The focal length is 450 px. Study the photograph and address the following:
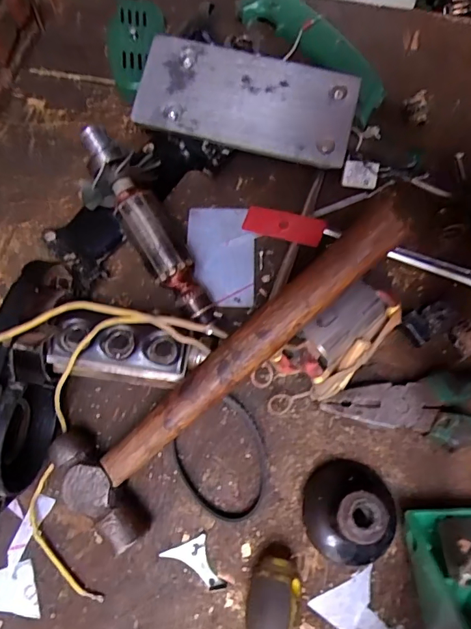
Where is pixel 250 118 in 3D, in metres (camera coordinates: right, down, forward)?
(0.012, -0.150, 0.344)

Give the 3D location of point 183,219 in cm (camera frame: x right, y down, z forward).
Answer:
(-4.1, -7.3, 34.8)

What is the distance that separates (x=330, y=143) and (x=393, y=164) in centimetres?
5.4

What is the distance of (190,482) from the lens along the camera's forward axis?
277 mm

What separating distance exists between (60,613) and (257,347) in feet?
0.607

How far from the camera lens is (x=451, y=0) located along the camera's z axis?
1407 mm

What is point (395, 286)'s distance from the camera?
13.11 inches

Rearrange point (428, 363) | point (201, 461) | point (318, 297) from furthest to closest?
1. point (428, 363)
2. point (201, 461)
3. point (318, 297)

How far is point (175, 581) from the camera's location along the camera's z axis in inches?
10.16

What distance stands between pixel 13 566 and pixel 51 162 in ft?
0.956

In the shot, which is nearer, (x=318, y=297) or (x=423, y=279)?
(x=318, y=297)

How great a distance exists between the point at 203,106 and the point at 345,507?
29.8 centimetres

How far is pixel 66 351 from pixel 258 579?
0.550 ft

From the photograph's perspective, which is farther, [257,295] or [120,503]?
[257,295]

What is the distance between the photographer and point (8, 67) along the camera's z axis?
2.177ft

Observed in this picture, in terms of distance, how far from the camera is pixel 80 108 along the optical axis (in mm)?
391

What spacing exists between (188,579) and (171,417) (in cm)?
9.6

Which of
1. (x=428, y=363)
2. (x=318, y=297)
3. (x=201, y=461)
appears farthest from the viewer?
(x=428, y=363)

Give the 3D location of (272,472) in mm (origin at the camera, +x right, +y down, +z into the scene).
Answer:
(24, 99, 282)

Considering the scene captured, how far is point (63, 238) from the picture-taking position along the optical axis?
318mm

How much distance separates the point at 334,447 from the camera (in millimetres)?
289

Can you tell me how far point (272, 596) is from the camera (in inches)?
9.26

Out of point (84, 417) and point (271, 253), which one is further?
point (271, 253)
